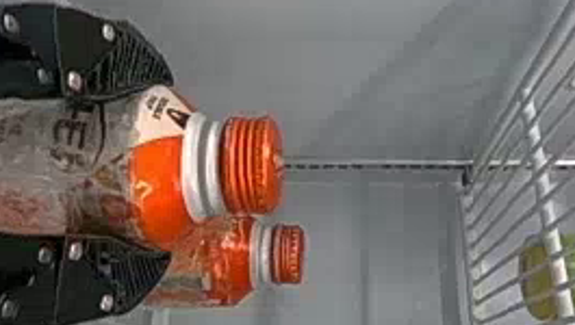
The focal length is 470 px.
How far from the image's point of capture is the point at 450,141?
407 millimetres

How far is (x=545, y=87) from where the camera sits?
1.066 feet

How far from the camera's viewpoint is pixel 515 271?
1.397 ft

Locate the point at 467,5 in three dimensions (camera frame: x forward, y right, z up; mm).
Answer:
(260, 102, 89)

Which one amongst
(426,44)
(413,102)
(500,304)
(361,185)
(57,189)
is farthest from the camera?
(361,185)

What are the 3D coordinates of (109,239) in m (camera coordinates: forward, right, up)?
(0.155, -0.057, -0.025)

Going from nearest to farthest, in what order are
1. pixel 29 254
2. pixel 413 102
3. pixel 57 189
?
pixel 29 254 < pixel 57 189 < pixel 413 102

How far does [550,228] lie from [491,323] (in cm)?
19.9

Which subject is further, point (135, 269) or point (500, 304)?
point (500, 304)

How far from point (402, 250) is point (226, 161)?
1.087 feet

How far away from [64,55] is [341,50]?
0.20 meters

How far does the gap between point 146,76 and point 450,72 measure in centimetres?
22.3

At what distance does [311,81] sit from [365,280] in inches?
8.48

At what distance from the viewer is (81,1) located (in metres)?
0.28

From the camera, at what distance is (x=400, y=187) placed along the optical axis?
1.580ft

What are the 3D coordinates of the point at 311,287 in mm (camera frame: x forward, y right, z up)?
(456, 24, -121)

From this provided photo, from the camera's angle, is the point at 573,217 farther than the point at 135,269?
Yes

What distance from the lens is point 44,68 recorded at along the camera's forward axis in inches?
5.14

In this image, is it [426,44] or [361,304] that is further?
[361,304]

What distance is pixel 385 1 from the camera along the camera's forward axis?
26.2 cm

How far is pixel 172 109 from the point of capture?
16.9 centimetres

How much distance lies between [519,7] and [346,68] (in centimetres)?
11.4

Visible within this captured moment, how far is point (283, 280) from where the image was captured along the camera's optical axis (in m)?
0.29
